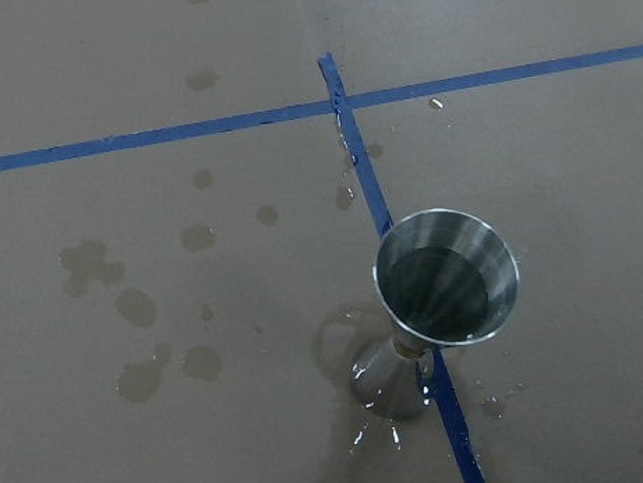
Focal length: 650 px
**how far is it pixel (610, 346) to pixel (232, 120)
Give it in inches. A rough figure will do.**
Approx. 9 in

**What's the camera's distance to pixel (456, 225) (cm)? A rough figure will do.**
Approx. 22 cm

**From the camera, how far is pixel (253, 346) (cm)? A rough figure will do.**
Approx. 32 cm

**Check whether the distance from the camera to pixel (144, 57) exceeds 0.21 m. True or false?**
True

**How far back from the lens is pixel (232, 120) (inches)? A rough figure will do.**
Approx. 15 in

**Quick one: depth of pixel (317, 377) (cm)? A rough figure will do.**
Approx. 31 cm

